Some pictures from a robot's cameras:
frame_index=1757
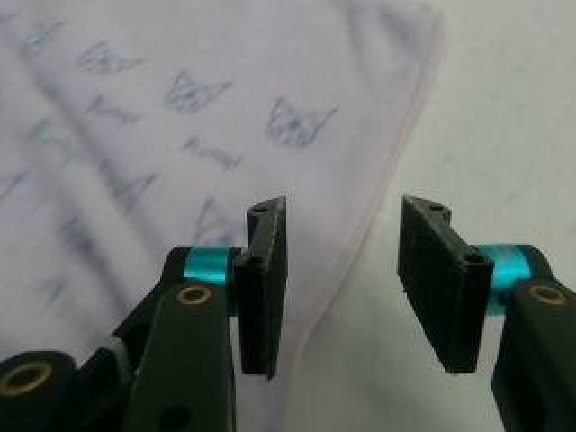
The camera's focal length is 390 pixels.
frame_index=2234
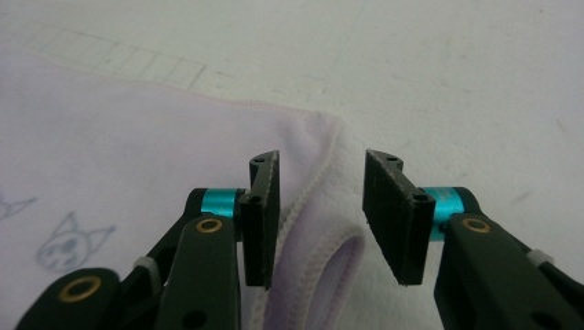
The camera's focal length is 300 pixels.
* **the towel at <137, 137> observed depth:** 16.6 centimeters
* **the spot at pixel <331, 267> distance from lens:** 9.6 centimeters
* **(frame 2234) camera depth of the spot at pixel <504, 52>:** 15.5 centimeters
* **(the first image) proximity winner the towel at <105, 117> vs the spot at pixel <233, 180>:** The spot at pixel <233, 180>
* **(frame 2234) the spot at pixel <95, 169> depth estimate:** 16.0 centimeters
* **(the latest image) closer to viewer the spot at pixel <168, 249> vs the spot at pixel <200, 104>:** The spot at pixel <168, 249>
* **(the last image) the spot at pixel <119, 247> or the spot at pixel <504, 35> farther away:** The spot at pixel <504, 35>
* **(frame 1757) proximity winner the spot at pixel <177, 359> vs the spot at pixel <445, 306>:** The spot at pixel <177, 359>
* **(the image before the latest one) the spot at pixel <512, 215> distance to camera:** 13.4 centimeters
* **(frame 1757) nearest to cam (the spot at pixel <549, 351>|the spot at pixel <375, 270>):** The spot at pixel <549, 351>
